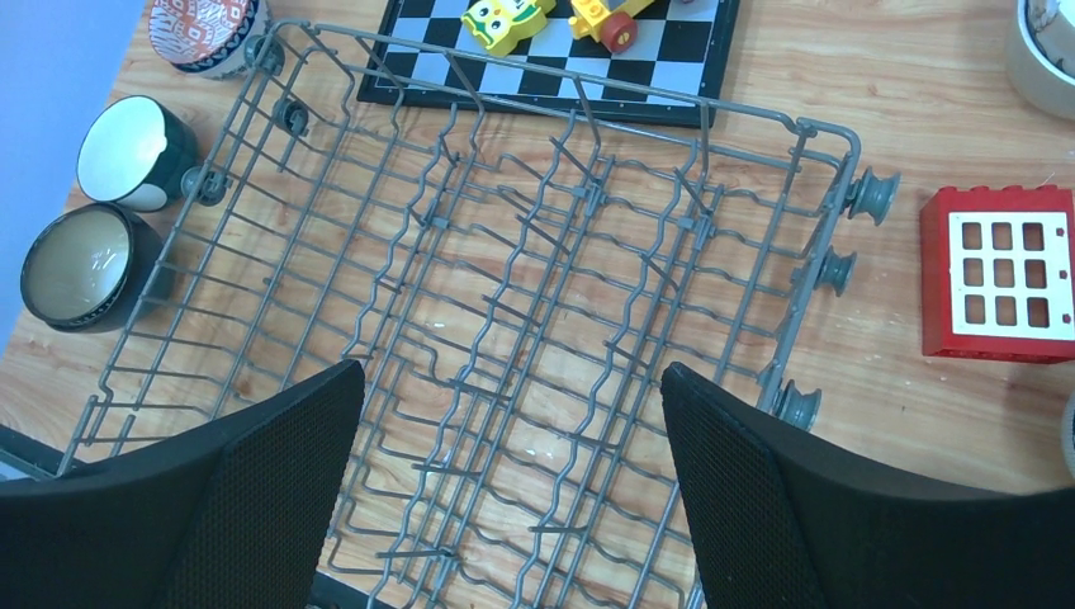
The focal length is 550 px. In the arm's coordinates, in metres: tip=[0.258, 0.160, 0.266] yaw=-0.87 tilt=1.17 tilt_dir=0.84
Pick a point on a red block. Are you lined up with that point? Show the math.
Red block: pixel (994, 234)
Spot straight below the gripper: (637, 426)
Offset right in the image ~ 0.213 m
Offset up in the image ~ 0.102 m
Image right, in the arm's axes = (cos(yaw), sin(yaw)) = (cos(-0.87), sin(-0.87)) = (0.645, -0.764)
Image up, in the arm's axes = (-sin(yaw), cos(yaw)) = (0.764, 0.645)
Move = offset right * image right + offset up * image up = 0.213 * (0.645, -0.764) + 0.102 * (0.764, 0.645) = (0.215, -0.097) m
Target = tip + move = (0.258, 0.160) + (0.215, -0.097) = (0.473, 0.063) m
Distance to move = sqrt(0.215**2 + (-0.097)**2) = 0.236 m
Lined up (within 0.02 m)? 0.236 >= 0.02, so no
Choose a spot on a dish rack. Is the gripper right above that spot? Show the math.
Dish rack: pixel (498, 253)
Spot straight below the gripper: (637, 426)
Offset right in the image ~ -0.104 m
Offset up in the image ~ 0.137 m
Image right, in the arm's axes = (cos(yaw), sin(yaw)) = (cos(-0.87), sin(-0.87)) = (0.645, -0.764)
Image up, in the arm's axes = (-sin(yaw), cos(yaw)) = (0.764, 0.645)
Move = offset right * image right + offset up * image up = -0.104 * (0.645, -0.764) + 0.137 * (0.764, 0.645) = (0.038, 0.168) m
Target = tip + move = (0.258, 0.160) + (0.038, 0.168) = (0.296, 0.328) m
Distance to move = sqrt(0.038**2 + 0.168**2) = 0.172 m
Lined up (within 0.02 m)? 0.172 >= 0.02, so no
